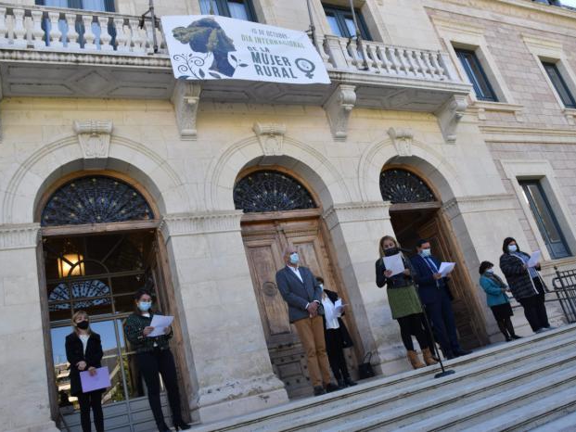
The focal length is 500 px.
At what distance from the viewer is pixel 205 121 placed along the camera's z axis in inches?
338

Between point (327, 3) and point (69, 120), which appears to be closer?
point (69, 120)

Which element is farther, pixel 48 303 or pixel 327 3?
pixel 327 3

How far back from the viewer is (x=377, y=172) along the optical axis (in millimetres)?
9661

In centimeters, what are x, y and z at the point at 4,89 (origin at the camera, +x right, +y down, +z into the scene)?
(-409, -182, 729)

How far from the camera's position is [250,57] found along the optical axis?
8.36m

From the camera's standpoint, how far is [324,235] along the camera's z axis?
9238 millimetres

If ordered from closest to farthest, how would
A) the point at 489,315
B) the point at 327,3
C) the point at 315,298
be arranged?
the point at 315,298 < the point at 489,315 < the point at 327,3

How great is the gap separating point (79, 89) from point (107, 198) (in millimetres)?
1713

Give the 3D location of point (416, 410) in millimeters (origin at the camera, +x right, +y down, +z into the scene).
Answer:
(1246, 1891, 4894)

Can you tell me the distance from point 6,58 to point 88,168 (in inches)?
72.6

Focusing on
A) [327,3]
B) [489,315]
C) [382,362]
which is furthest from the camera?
[327,3]

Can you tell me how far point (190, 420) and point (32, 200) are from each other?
12.5 ft

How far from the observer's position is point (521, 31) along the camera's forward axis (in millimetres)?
14410

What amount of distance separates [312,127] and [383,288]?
324 centimetres

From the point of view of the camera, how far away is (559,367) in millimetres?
6037

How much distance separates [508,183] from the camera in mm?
11491

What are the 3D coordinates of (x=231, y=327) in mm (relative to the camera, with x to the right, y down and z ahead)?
(-822, 1625, 7330)

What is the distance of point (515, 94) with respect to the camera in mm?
13110

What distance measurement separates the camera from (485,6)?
14.1 meters

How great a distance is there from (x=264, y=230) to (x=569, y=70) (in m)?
11.3

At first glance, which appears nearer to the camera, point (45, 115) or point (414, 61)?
point (45, 115)

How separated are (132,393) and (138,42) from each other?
5.60 meters
